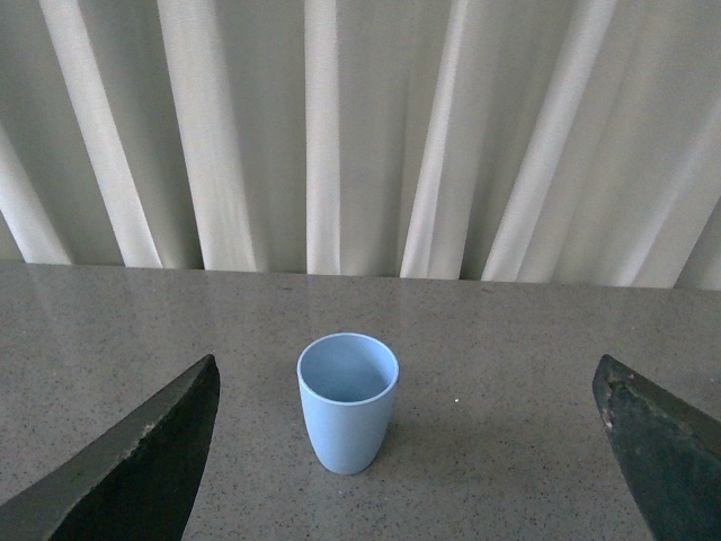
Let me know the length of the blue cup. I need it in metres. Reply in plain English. End to end, the blue cup spans about 0.118 m.
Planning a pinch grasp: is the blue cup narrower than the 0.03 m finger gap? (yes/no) no
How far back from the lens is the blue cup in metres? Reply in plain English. Measured from the camera, the blue cup is 0.392 m away.
